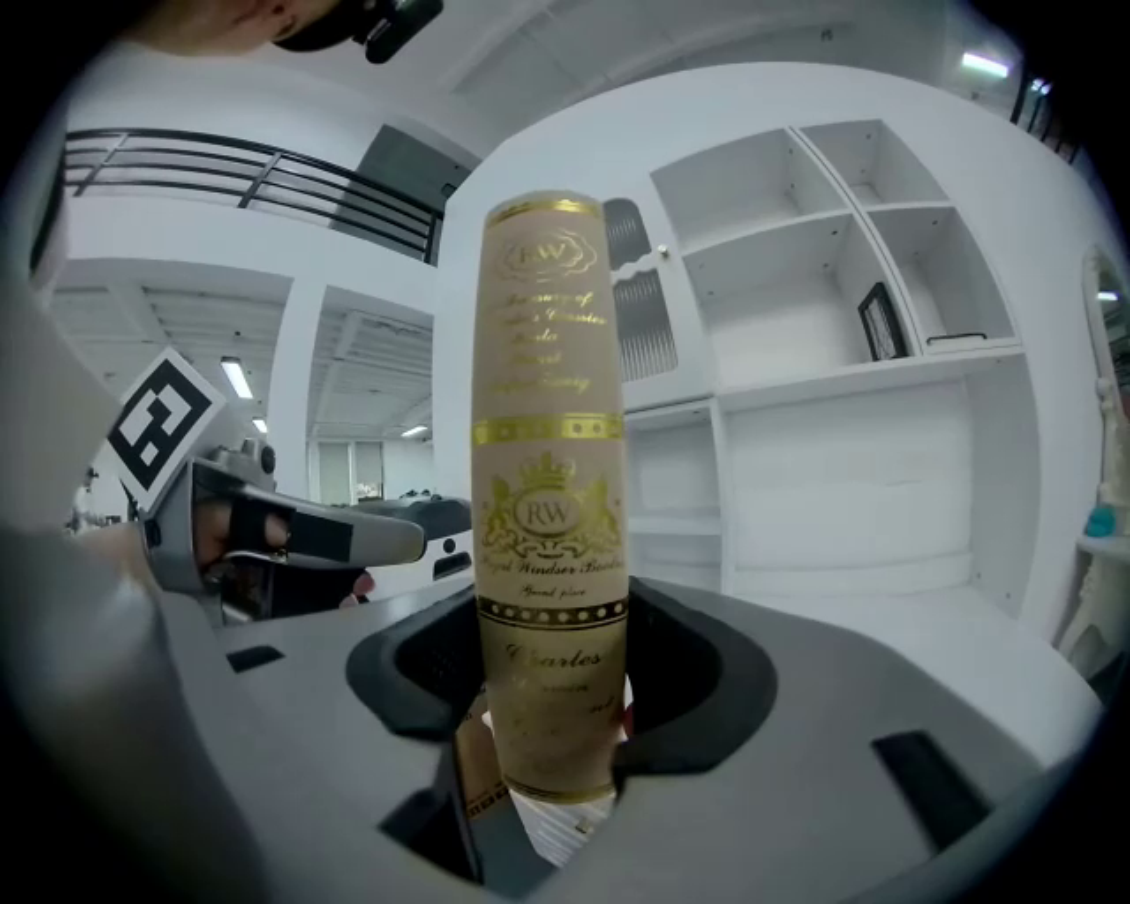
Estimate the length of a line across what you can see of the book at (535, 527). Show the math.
Real size: about 4.2 cm
Edge pixels: (474, 530), (625, 525)
Size in pixels = sqrt((625 - 474)^2 + (530 - 525)^2) = 151 px
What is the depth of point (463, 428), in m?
1.44
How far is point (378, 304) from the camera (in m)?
1.53
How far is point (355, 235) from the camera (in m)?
1.57
